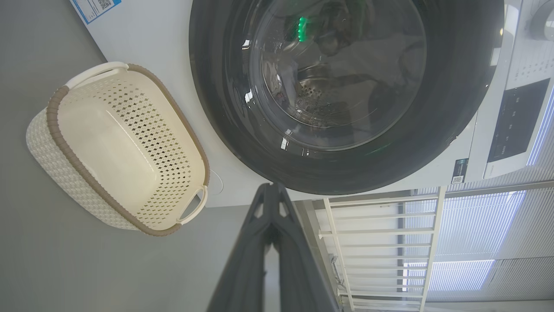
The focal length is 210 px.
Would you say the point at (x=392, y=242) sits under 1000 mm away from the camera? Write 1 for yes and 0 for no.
0
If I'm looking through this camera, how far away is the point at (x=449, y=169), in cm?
Approximately 41.2 cm
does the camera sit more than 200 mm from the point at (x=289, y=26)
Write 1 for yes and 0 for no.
1
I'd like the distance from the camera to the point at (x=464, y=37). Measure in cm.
Approximately 27.1 cm
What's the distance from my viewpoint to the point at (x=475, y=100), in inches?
Approximately 11.8 in
